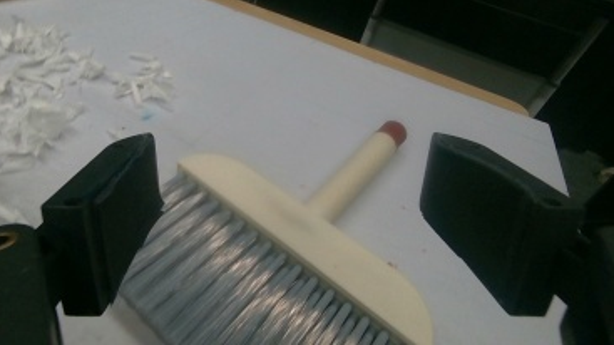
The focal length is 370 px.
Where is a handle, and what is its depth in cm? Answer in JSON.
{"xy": [365, 164], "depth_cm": 28.0}
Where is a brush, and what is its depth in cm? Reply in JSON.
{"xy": [248, 273], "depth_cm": 18.0}
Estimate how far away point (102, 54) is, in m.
0.34
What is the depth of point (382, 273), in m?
0.18
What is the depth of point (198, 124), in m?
0.29
